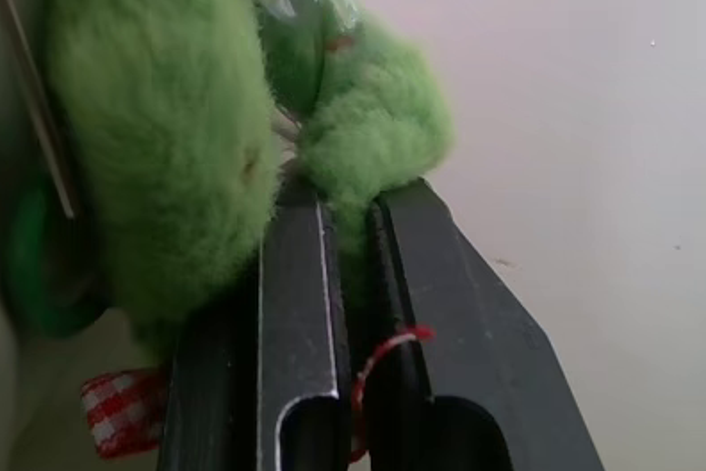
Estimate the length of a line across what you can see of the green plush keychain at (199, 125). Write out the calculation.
Real size: about 4.0 cm
Endpoints: (57, 98), (426, 170)
Size in the image = sqrt((426 - 57)^2 + (170 - 98)^2) = 376 px
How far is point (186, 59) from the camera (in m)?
0.064
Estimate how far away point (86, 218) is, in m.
0.073
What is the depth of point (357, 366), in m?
0.071
